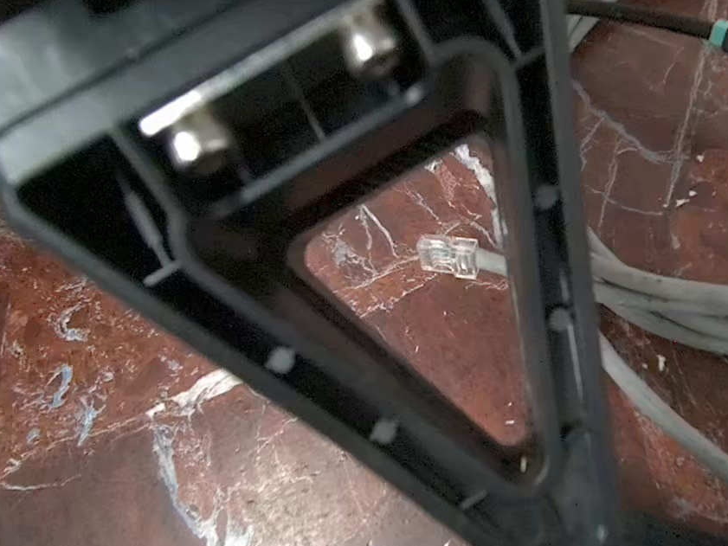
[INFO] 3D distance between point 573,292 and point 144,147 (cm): 5.1
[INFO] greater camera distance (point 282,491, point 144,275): point 282,491
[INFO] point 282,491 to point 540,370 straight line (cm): 16.1
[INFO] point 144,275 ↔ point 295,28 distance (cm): 3.1
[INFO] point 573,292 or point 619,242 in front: point 573,292
